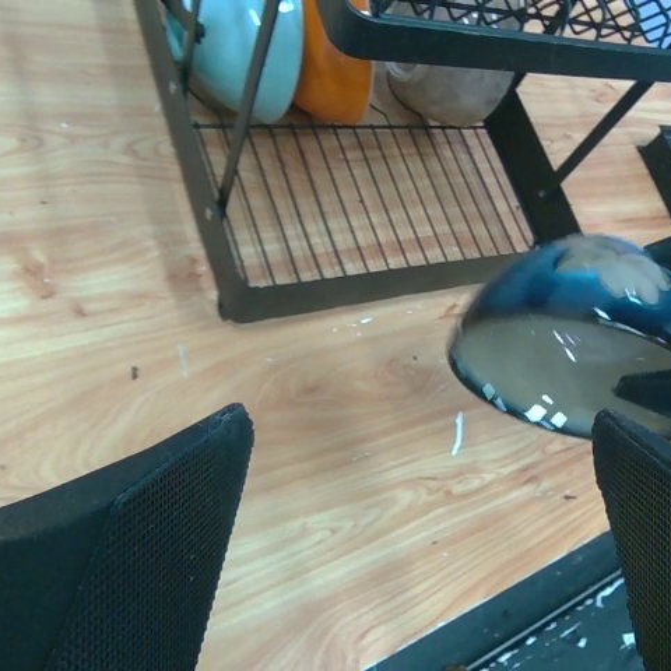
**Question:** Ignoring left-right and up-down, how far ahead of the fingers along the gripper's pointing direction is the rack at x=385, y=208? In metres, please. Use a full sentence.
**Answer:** In the gripper's forward direction, the gap from the tips to the rack at x=385, y=208 measures 0.321 metres.

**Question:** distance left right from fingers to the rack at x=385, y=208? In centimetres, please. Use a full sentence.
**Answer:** The left/right gap between the gripper fingers and the rack at x=385, y=208 measures 3.7 centimetres left.

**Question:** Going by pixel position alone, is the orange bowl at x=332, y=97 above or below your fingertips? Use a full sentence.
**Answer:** The orange bowl at x=332, y=97 appears above the fingertips in the picture.

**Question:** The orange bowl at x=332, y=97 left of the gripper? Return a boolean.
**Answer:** true

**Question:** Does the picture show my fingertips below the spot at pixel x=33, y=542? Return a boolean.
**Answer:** False.

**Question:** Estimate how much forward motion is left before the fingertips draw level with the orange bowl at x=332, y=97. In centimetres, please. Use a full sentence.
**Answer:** Depth-wise, along the approach, the orange bowl at x=332, y=97 lies in front of the fingers by 33.0 centimetres.

